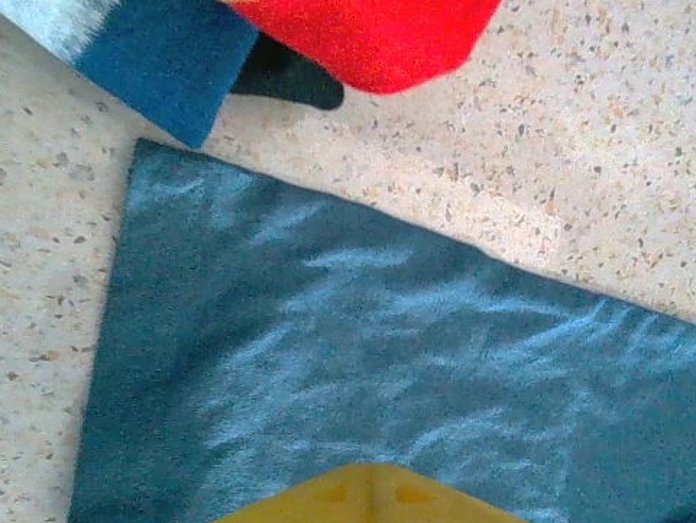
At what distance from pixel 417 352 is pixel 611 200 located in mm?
93

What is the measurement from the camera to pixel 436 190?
0.183 m

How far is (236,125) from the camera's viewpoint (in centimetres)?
16.2

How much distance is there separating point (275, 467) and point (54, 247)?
0.091 meters

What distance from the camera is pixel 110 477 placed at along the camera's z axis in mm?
158

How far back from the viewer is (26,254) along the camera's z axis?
147mm

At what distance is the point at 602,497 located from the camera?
221mm

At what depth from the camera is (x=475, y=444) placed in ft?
0.652

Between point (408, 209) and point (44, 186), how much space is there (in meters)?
0.103

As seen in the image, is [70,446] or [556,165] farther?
[556,165]

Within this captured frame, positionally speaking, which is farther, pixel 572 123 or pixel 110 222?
pixel 572 123

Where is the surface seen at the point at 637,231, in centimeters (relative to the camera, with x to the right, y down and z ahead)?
(11.1, -1.2, 21.2)

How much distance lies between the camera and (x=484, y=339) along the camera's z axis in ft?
0.635

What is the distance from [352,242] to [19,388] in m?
0.100

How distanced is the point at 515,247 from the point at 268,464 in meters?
0.110

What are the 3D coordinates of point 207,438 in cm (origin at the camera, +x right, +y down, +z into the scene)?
(-4.2, 5.3, 16.7)

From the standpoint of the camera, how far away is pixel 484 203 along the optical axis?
189 mm

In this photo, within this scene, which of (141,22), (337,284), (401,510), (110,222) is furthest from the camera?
(337,284)

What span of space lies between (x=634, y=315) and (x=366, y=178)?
4.76 inches

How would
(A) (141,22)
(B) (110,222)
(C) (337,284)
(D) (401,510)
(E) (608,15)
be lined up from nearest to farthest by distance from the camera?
1. (D) (401,510)
2. (A) (141,22)
3. (B) (110,222)
4. (C) (337,284)
5. (E) (608,15)

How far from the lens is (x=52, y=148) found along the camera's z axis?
0.146m

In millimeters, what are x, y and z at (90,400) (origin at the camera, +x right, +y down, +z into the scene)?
(-71, 38, 155)

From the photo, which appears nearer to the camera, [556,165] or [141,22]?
[141,22]
